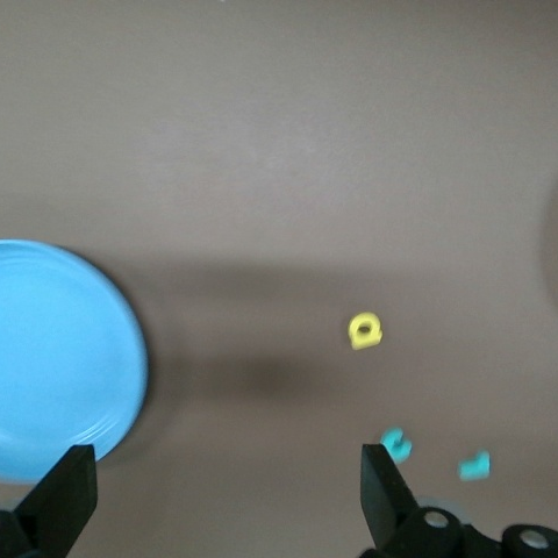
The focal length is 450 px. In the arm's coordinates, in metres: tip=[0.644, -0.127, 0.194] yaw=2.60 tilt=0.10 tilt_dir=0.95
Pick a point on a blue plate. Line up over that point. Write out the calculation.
Blue plate: at (18, 349)
Where the gripper would land: (247, 312)
Gap right in the image ≈ -0.189 m
Gap up in the image ≈ -0.026 m
Image right, in the arm's axes = (cos(yaw), sin(yaw)) = (cos(2.60), sin(2.60)) = (-0.857, 0.516)
Image up, in the arm's axes = (-sin(yaw), cos(yaw)) = (-0.516, -0.857)
Move = gap right · image right + gap up · image up = -0.189 · (-0.857, 0.516) + (-0.026) · (-0.516, -0.857) = (0.175, -0.075) m
New position = tip + move = (0.644, -0.127) + (0.175, -0.075) = (0.819, -0.202) m
Length of the move = √(0.175² + (-0.075)²) = 0.190 m
Lined up already (within 0.02 m)? 0.190 ≥ 0.02, so no
